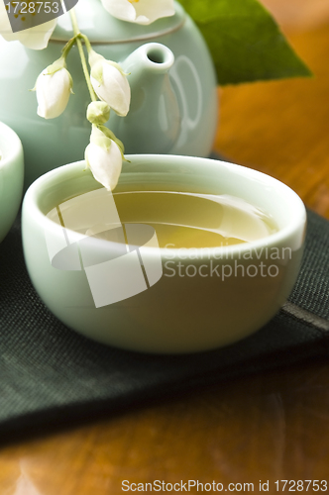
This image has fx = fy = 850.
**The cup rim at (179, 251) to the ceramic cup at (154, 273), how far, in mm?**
9 millimeters.

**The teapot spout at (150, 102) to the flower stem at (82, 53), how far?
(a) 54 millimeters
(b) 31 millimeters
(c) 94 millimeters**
b

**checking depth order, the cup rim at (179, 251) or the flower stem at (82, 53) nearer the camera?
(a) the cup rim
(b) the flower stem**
a

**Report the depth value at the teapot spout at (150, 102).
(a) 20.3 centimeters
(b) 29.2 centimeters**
b

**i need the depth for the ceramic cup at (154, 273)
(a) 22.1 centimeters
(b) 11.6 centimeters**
a

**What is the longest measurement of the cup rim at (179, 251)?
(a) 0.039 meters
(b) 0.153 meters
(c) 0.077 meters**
c

